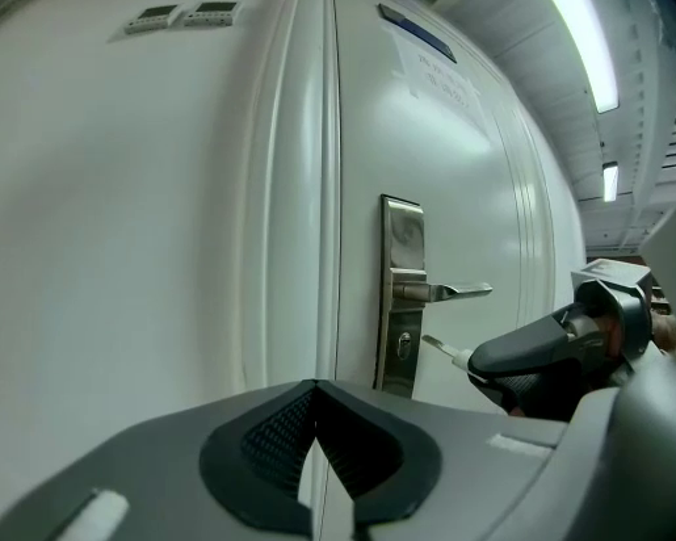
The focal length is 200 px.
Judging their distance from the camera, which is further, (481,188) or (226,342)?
(481,188)

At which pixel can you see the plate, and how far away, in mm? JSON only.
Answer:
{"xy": [401, 294], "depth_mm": 252}

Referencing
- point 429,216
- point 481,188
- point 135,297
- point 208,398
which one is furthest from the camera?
point 481,188

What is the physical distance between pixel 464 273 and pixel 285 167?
332 millimetres

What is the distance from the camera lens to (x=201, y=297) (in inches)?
6.35

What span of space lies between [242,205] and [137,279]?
0.416 feet

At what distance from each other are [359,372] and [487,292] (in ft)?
0.684

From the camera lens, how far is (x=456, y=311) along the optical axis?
1.050 ft

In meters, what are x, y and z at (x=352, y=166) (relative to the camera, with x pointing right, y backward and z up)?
(0.020, -0.242, 0.134)

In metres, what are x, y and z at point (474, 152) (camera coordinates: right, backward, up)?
(0.311, -0.377, 0.266)

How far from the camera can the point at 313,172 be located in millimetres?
207

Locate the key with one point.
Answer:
(445,349)

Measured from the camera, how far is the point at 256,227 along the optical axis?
17.5 cm

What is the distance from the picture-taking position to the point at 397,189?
27.0 centimetres

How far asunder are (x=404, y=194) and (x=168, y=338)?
1.112 ft

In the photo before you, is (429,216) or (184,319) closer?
(184,319)

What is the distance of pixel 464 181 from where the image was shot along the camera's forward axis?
0.345m

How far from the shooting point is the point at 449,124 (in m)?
0.345

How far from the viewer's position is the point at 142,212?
137 mm
